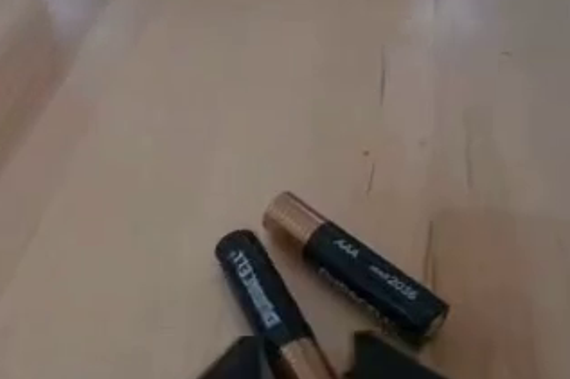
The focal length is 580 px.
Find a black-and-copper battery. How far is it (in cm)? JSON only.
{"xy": [389, 293], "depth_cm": 10.9}
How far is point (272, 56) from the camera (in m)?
0.176
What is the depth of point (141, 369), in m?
0.115
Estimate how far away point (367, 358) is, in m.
0.093
